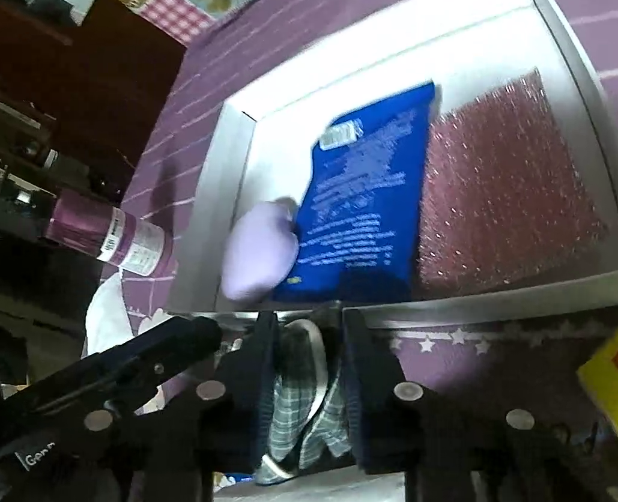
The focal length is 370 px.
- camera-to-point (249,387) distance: 8.7 cm
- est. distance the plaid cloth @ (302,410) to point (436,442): 6.0 cm
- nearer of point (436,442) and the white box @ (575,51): Point (436,442)
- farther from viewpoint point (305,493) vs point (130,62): Point (130,62)
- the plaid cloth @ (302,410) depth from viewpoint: 11.6 cm
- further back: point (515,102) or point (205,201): Point (205,201)
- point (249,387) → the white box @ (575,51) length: 18.0 cm
